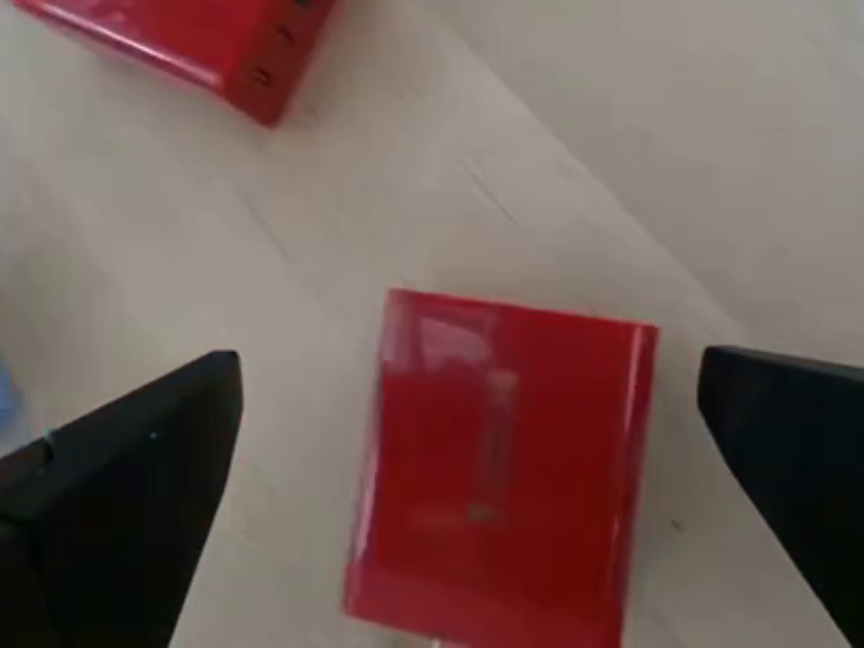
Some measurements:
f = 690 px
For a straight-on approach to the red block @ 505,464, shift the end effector 0.4cm right and 1.2cm down.
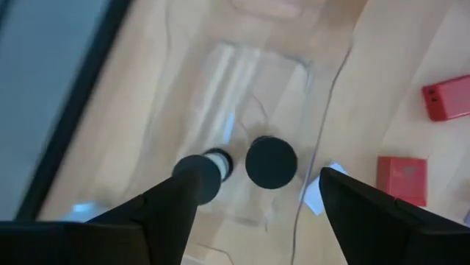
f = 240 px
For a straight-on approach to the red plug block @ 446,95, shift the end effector 22.8cm right and 0.6cm up.
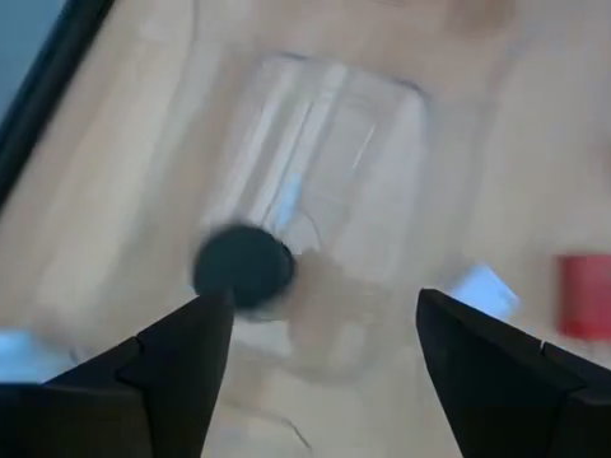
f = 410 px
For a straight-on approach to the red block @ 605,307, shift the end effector 19.0cm right and 7.6cm down.
